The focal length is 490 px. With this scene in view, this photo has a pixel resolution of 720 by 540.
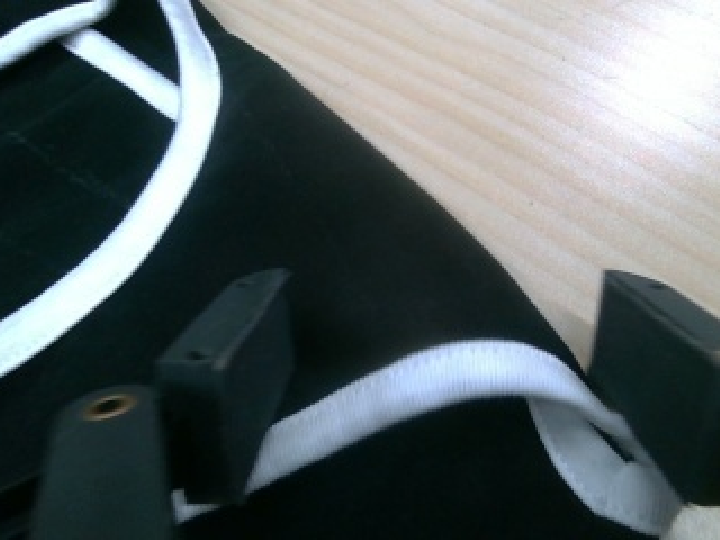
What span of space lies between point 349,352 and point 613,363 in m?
0.05

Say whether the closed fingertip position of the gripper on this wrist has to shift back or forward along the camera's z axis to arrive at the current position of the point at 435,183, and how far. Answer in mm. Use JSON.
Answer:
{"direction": "forward", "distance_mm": 22}

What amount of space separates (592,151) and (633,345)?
77 mm

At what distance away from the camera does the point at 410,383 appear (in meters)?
0.08

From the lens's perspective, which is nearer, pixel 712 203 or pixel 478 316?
pixel 478 316

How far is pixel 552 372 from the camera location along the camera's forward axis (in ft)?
0.27

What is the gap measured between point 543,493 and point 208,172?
0.338ft

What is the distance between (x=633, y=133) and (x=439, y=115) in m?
0.06

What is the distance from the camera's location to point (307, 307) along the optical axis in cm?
10.1

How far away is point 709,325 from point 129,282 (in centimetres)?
10.7

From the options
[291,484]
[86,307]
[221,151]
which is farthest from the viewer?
[221,151]

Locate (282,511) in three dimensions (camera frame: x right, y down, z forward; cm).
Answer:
(-1.3, 4.1, 8.4)

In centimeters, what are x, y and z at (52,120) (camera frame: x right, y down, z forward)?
(-8.9, -4.4, 14.9)

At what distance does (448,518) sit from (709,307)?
82 mm

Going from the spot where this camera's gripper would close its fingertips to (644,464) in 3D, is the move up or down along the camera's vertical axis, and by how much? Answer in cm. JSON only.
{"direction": "down", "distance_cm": 2.7}

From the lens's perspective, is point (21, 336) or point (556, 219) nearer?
point (21, 336)

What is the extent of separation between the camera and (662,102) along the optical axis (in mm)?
140

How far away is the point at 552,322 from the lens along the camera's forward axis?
0.09 meters

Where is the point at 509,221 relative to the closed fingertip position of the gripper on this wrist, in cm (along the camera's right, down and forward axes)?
(2.2, -1.9, 1.5)

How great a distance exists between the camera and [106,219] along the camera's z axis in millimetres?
120

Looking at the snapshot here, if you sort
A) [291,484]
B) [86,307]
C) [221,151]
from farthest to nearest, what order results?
[221,151]
[86,307]
[291,484]

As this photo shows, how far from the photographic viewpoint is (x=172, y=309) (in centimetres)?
10.4

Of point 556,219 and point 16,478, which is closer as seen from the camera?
point 16,478

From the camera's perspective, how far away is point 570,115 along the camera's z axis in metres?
0.14

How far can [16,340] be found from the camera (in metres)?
0.10

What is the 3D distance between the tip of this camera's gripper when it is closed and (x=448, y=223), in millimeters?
17

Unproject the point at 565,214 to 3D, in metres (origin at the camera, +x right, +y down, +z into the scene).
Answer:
(0.055, -0.015, 0.125)
